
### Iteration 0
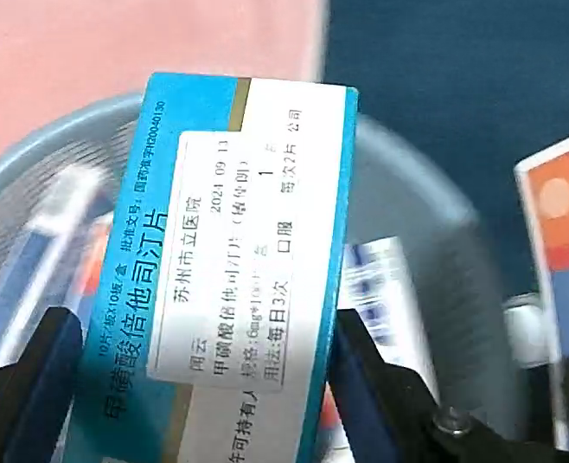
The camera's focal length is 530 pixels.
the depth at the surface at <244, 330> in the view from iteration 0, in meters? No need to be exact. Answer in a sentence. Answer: The surface at <244, 330> in the view from iteration 0 appears at a camera distance of 0.11 metres.
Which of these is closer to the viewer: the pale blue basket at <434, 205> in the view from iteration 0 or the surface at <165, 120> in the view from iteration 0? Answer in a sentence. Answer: Between the pale blue basket at <434, 205> in the view from iteration 0 and the surface at <165, 120> in the view from iteration 0, the one that comes first in depth is the surface at <165, 120> in the view from iteration 0.

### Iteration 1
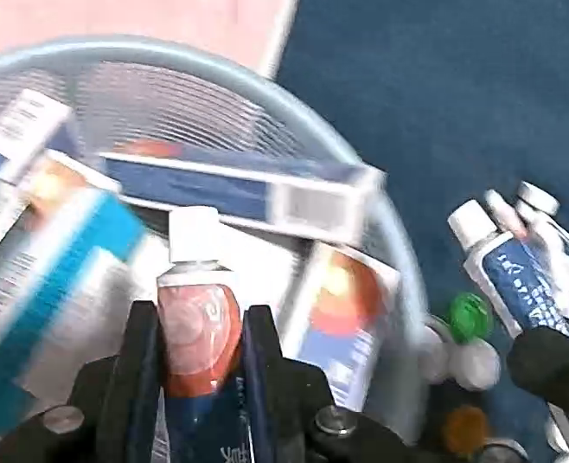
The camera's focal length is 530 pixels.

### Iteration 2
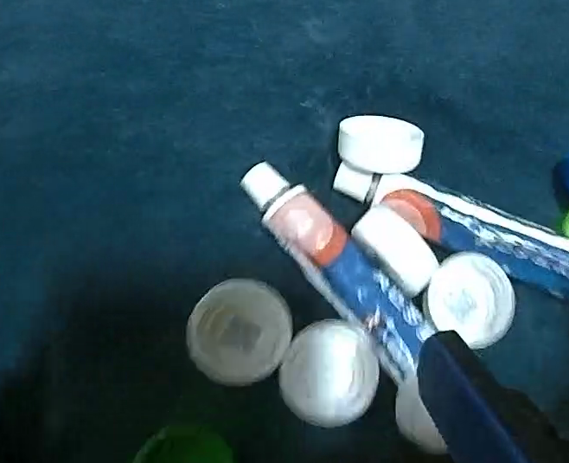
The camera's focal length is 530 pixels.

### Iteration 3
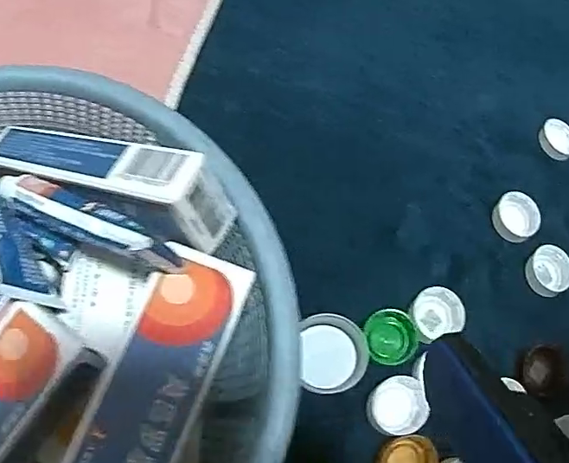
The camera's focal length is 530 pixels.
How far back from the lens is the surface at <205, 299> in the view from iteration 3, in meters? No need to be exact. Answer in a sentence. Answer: As far as I can tell, the surface at <205, 299> in the view from iteration 3 is 0.19 metres from the camera.
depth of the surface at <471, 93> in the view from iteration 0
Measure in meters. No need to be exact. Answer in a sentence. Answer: The distance between the lens and the surface at <471, 93> in the view from iteration 0 is 0.34 metres.
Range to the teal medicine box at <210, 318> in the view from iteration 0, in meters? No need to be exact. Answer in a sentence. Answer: As far as I can tell, the teal medicine box at <210, 318> in the view from iteration 0 is 0.11 metres from the camera.
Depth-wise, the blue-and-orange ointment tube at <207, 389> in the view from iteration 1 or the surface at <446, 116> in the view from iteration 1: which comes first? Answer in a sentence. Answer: Comparing the blue-and-orange ointment tube at <207, 389> in the view from iteration 1 with the surface at <446, 116> in the view from iteration 1, the nearer to the camera is the blue-and-orange ointment tube at <207, 389> in the view from iteration 1.
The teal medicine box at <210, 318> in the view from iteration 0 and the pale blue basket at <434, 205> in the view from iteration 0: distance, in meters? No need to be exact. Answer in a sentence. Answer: Measured in 3D, the distance from the teal medicine box at <210, 318> in the view from iteration 0 to the pale blue basket at <434, 205> in the view from iteration 0 is 0.14 metres.
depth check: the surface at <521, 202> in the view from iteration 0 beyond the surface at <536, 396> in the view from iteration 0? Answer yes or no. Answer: yes
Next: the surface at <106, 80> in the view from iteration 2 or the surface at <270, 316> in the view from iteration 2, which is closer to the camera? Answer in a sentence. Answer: Of the surface at <270, 316> in the view from iteration 2 and the surface at <106, 80> in the view from iteration 2, the one nearer the lens is the surface at <270, 316> in the view from iteration 2.
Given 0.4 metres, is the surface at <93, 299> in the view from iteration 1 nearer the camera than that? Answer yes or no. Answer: yes
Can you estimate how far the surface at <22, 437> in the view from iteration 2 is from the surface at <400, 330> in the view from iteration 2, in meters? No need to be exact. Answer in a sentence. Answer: As the crow flies, the surface at <400, 330> in the view from iteration 2 to the surface at <22, 437> in the view from iteration 2 is 0.12 metres.
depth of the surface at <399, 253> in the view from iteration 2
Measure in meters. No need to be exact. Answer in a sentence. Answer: The distance between the lens and the surface at <399, 253> in the view from iteration 2 is 0.16 metres.
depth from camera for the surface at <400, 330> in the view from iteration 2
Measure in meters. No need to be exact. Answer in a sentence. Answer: The surface at <400, 330> in the view from iteration 2 is at a depth of 0.16 metres.
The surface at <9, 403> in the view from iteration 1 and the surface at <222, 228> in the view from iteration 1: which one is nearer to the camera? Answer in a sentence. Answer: Of the surface at <9, 403> in the view from iteration 1 and the surface at <222, 228> in the view from iteration 1, the shallower in depth is the surface at <9, 403> in the view from iteration 1.
